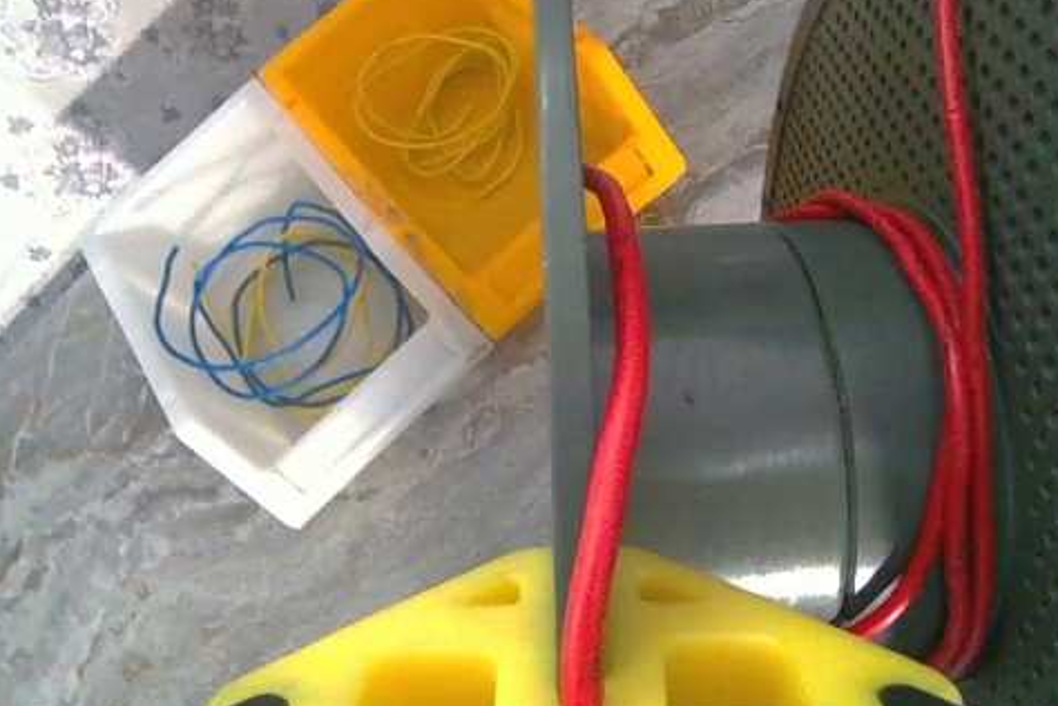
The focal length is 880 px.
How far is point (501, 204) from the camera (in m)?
0.455
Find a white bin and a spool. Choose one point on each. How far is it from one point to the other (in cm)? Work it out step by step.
White bin: at (385, 416), depth ~ 38.7 cm
Spool: at (731, 407), depth ~ 12.4 cm
Difference across the image ~ 11.2 cm
Depth difference = 38.7 - 12.4 = 26.3 cm
Total distance = sqrt(difference across the image**2 + depth difference**2) = sqrt(11.2**2 + 26.3**2) = 28.6 cm
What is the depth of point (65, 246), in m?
0.544
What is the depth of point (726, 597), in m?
0.078
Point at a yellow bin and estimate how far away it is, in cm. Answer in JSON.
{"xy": [619, 121], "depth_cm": 40.5}
